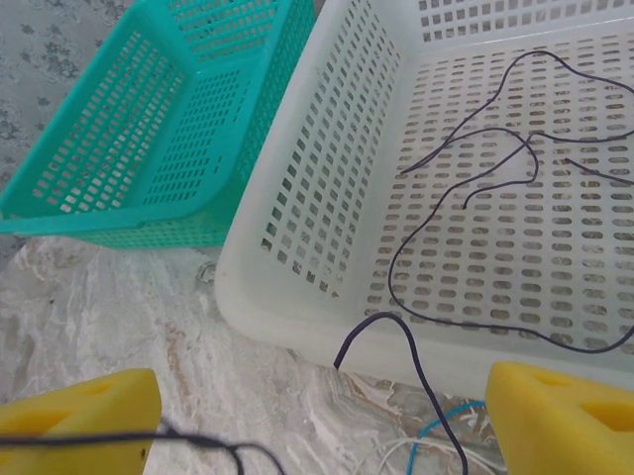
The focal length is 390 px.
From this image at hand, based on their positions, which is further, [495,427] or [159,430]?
[159,430]

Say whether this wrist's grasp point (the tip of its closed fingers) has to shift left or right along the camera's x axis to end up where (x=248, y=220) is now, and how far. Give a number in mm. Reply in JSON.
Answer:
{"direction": "left", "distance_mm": 39}

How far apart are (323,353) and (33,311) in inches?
16.23

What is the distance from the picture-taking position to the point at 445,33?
0.360 m

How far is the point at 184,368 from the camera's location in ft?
1.002

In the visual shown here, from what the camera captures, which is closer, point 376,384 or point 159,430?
point 376,384

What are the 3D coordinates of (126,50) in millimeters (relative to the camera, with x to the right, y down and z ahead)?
(-231, -225, 460)

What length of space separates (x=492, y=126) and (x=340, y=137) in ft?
0.399

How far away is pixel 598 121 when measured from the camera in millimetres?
266

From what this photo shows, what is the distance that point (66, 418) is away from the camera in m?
0.069

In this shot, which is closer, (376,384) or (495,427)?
(495,427)

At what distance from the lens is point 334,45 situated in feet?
0.953

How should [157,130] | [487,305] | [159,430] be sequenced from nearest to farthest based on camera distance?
[487,305]
[159,430]
[157,130]

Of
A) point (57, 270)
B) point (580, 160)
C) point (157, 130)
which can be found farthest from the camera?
point (157, 130)

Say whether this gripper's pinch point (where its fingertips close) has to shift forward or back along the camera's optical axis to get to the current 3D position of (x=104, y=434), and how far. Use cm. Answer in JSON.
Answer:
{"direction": "back", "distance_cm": 2.1}

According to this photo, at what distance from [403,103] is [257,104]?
0.487 feet

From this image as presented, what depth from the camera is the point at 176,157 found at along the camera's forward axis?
0.454m

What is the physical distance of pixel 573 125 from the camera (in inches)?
10.75

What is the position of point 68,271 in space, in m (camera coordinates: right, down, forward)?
(-0.280, 0.038, 0.431)

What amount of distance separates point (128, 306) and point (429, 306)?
0.279 m

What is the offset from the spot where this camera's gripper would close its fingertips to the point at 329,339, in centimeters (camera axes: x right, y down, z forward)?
(0.3, 0.6, 6.3)

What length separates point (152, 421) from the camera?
91 mm

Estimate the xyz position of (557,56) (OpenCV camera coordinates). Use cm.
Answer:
(19.2, -14.6, 30.7)

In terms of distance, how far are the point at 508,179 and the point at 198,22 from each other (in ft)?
1.399

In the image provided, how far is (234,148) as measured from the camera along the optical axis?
24.6cm

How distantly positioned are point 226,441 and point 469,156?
10.65 inches

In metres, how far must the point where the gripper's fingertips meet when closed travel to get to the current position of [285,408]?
0.184
